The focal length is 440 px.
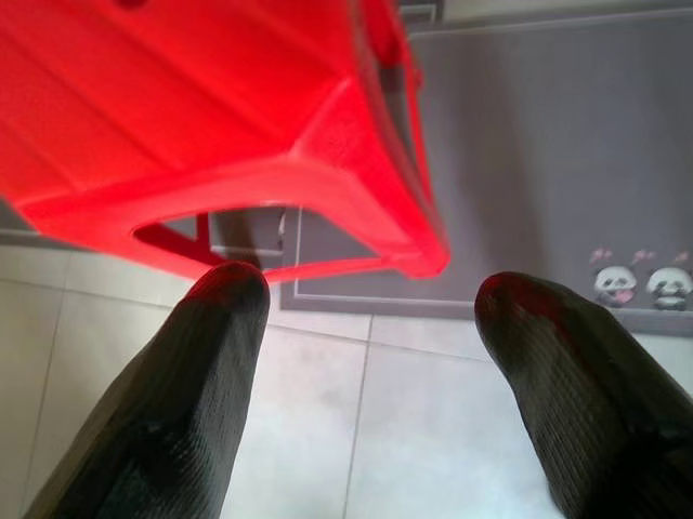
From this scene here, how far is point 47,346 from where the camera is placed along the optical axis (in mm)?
869

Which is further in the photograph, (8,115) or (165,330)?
(8,115)

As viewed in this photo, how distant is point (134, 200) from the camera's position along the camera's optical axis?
1.027 ft

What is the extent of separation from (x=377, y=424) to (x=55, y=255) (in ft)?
2.339

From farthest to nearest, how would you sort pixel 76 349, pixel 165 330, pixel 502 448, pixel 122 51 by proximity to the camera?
1. pixel 76 349
2. pixel 502 448
3. pixel 122 51
4. pixel 165 330

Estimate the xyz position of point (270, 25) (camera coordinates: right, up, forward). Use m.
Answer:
(-0.047, 0.138, 0.259)

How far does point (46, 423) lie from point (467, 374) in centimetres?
80.8

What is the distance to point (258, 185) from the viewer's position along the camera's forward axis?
0.975ft

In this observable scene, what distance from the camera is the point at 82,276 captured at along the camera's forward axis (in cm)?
86.3

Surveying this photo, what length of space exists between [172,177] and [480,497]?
0.613 meters

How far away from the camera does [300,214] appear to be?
2.408 feet

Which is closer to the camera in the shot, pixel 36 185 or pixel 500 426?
pixel 36 185

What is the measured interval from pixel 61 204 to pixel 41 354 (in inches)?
28.28

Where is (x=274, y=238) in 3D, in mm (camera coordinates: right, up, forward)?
(-128, 35, 748)

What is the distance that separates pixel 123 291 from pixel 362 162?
2.316 feet

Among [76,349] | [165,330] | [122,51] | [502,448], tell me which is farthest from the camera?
[76,349]

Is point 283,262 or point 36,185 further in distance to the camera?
point 283,262

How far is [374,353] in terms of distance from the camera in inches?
27.49

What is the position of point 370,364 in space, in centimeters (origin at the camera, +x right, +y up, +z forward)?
(3.3, -16.8, 69.8)

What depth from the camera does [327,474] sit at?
69.8 cm

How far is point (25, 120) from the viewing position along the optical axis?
0.317m

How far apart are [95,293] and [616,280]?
901 mm

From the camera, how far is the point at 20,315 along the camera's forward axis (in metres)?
0.888
